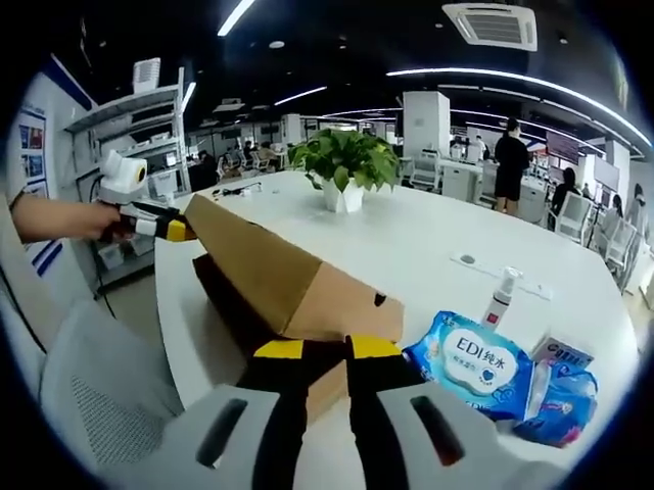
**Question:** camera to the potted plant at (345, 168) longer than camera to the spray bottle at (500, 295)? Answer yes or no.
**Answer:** yes

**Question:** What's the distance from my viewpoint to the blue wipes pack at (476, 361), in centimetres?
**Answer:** 17.7 cm

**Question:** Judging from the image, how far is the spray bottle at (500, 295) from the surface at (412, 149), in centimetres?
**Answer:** 565.2 cm

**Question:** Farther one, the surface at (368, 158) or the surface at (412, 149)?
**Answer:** the surface at (412, 149)

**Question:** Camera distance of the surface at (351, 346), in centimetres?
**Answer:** 9.3 cm

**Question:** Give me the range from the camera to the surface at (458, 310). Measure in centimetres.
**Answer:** 30.3 cm

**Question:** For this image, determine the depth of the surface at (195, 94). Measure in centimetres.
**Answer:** 356.5 cm

